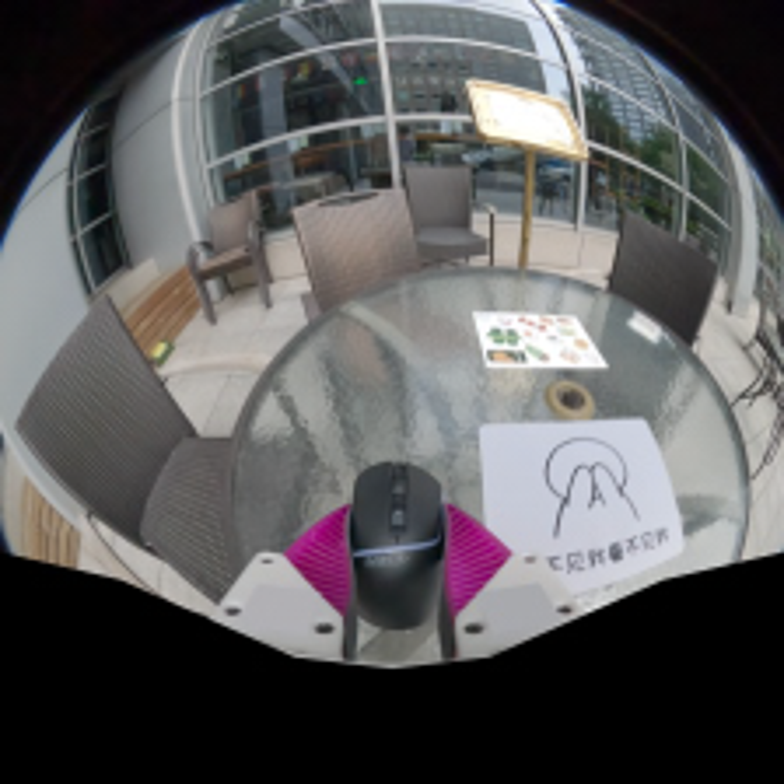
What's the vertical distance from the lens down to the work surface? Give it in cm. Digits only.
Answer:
29.6
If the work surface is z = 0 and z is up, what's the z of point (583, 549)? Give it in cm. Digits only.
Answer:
0.0
